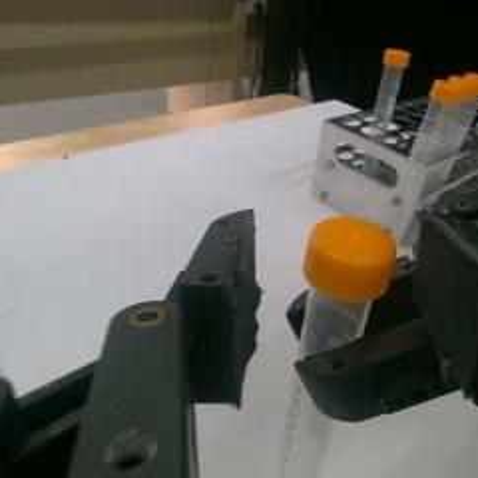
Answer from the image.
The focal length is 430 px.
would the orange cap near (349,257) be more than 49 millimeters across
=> No.
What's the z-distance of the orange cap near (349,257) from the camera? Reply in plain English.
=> It's about 99 millimeters away.
